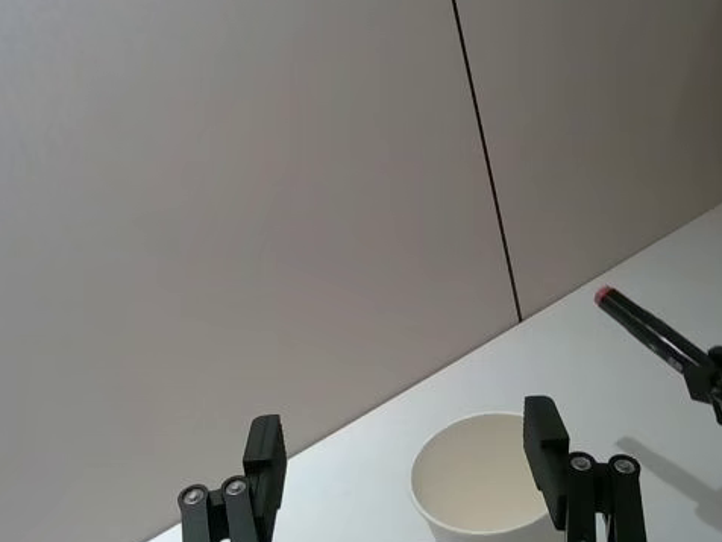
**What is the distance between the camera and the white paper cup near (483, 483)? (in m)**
0.35

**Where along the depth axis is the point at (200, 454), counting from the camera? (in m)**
0.51

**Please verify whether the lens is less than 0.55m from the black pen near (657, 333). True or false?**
True.

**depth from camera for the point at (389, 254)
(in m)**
0.54

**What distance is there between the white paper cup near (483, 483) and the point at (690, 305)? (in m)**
0.35

